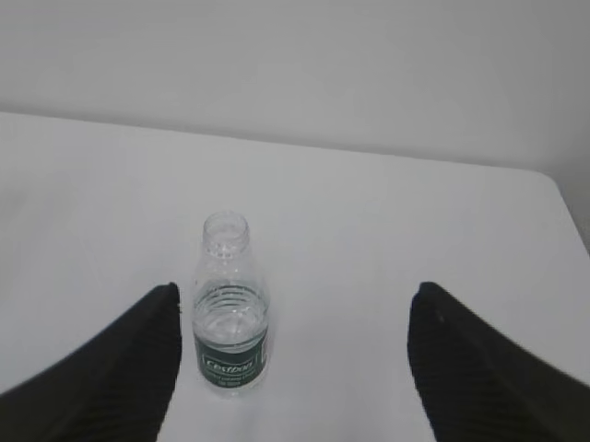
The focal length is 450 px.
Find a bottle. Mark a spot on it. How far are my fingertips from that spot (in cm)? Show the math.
Where the fingertips would meet: pixel (292, 299), depth ≈ 12.1 cm
Bottle: pixel (229, 309), depth ≈ 31.3 cm
Forward = object depth - fingertip depth = 31.3 - 12.1 = 19.2 cm
Right of the fingertips ≈ -4.6 cm
Down from the fingertips ≈ 4.8 cm
Distance = sqrt(forward^2 + right^2 + down^2) = sqrt(19.2^2 + (-4.6)^2 + 4.8^2) = 20.3 cm
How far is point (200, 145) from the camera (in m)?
0.636
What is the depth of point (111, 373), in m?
0.078
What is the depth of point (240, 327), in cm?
31.8
